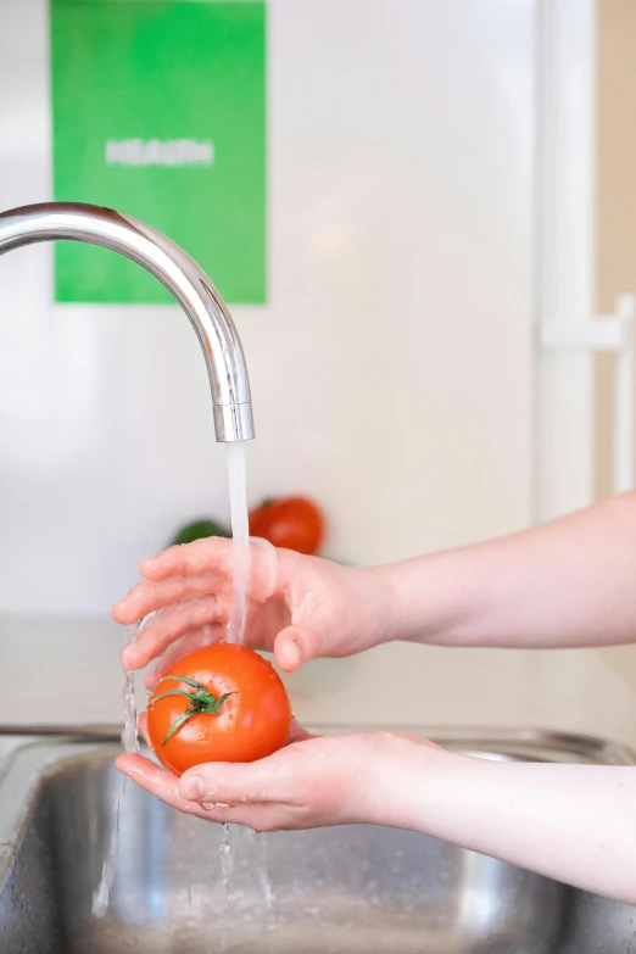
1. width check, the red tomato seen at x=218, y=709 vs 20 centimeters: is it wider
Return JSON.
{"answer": false}
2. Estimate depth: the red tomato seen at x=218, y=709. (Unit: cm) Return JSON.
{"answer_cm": 91.9}
